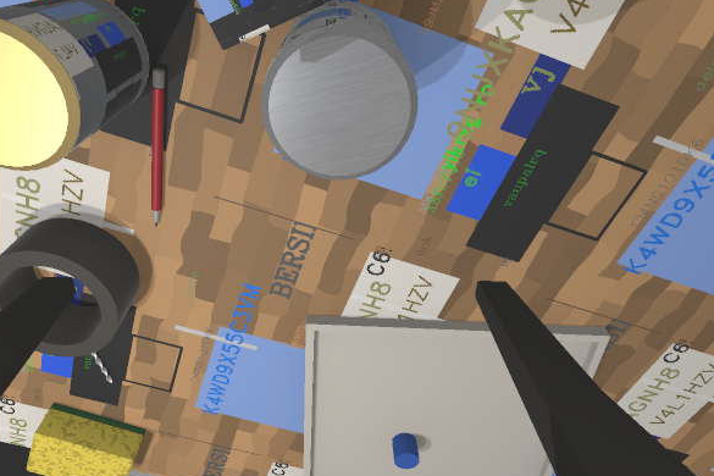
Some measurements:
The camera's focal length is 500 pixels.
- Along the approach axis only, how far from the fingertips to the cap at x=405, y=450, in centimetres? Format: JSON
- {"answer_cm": 23.3}
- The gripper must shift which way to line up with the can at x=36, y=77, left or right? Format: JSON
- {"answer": "left"}
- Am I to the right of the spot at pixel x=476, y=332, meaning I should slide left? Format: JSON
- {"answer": false}
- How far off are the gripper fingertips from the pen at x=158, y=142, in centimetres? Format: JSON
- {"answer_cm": 26.2}
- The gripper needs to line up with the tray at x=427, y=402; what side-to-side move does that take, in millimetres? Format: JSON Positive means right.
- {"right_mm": 113}
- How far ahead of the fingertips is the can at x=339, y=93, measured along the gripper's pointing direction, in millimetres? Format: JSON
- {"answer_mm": 129}
